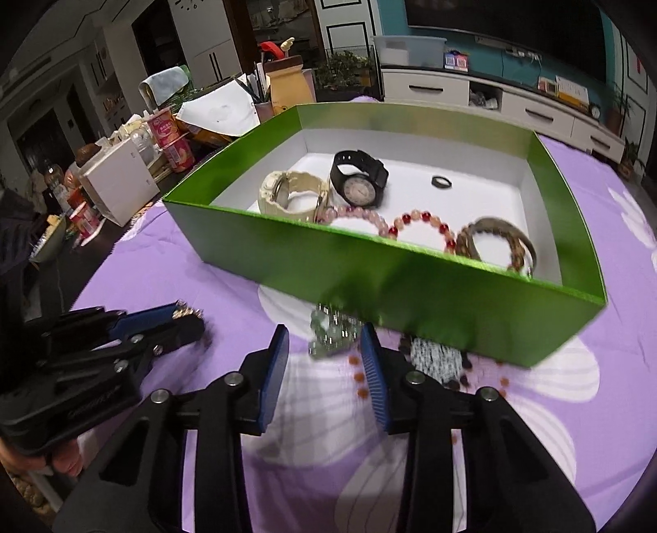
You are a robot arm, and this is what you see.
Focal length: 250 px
**need width of the black watch at <359, 187>
In cm, please. Roughly is fine. Tell me briefly.**
5 cm

**Which of the green box at <431, 295> and the black watch at <359, 187> is the camera farther from? Tell me briefly.**
The black watch.

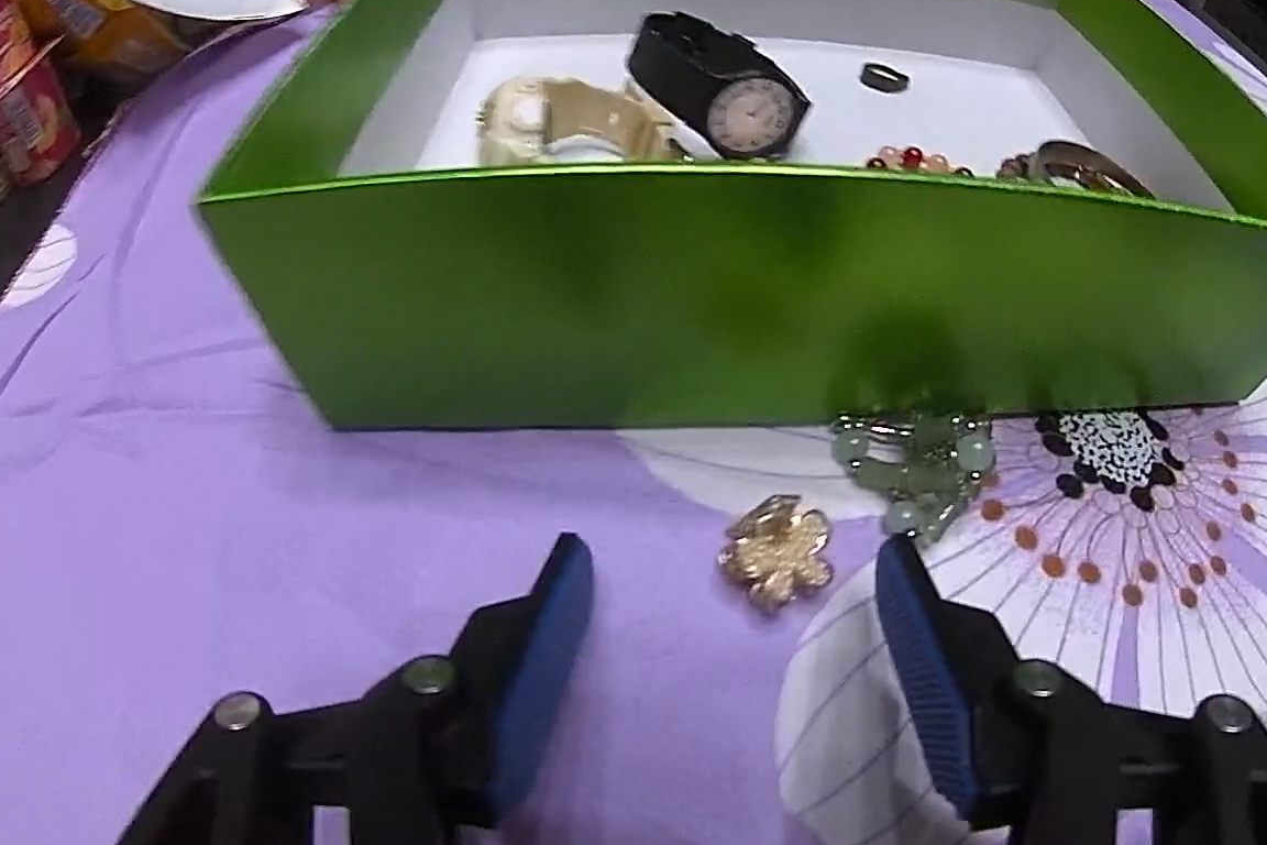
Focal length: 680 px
**need width of the gold flower brooch at <778, 552>
In cm, please. Roughly is fine. Tell me briefly.**
2 cm

**Which of the black watch at <726, 90> and the gold flower brooch at <778, 552> is the camera farther from? Tell me briefly.**
The black watch.

